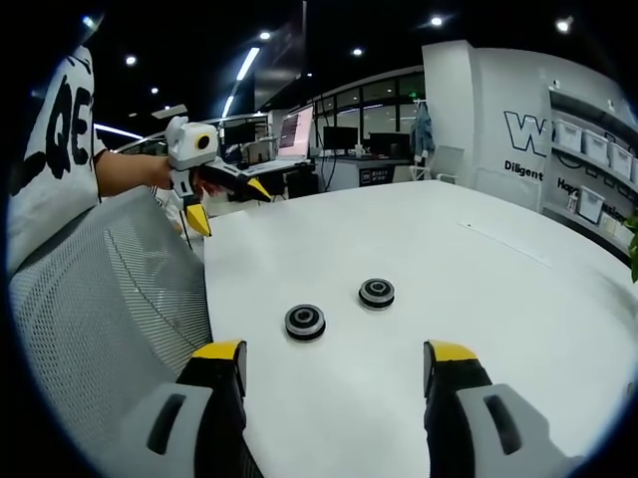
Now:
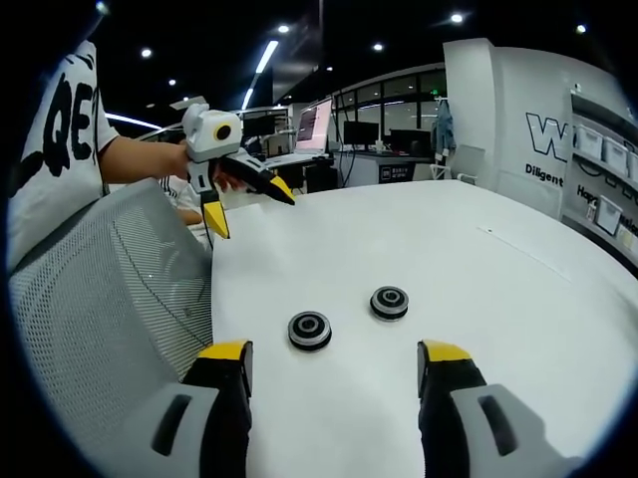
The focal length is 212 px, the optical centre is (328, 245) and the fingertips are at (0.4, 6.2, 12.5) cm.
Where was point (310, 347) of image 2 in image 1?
[306, 337]
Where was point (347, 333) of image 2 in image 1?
[339, 322]
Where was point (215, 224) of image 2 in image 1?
[198, 224]
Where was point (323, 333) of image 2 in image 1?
[318, 323]
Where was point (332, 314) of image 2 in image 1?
[324, 305]
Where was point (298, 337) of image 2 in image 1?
[295, 327]
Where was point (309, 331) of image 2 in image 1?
[305, 321]
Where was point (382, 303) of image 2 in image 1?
[369, 293]
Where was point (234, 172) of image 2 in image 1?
[212, 179]
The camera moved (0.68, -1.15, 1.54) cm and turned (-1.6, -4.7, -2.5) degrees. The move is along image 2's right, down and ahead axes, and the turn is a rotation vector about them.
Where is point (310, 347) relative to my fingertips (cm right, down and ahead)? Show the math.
In image 1: (306, 337)
Lens distortion: too large to triangulate
Estimated depth ≈ 18.0 cm
Right of the camera ≈ -1.7 cm
Down from the camera ≈ 9.5 cm
From the fingertips = (right, down, depth) - fingertips = (-1.7, 9.5, 18.0) - (0.4, 6.2, 12.5) = (-2.1, 3.3, 5.5) cm
Would the fingertips close on that exact spot? no
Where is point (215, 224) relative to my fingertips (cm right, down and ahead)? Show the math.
In image 1: (198, 224)
Lens distortion: too large to triangulate
Estimated depth ≈ 21.7 cm
Right of the camera ≈ -12.8 cm
Down from the camera ≈ -2.3 cm
From the fingertips = (right, down, depth) - fingertips = (-12.8, -2.3, 21.7) - (0.4, 6.2, 12.5) = (-13.2, -8.5, 9.2) cm
Would the fingertips close on that exact spot? no
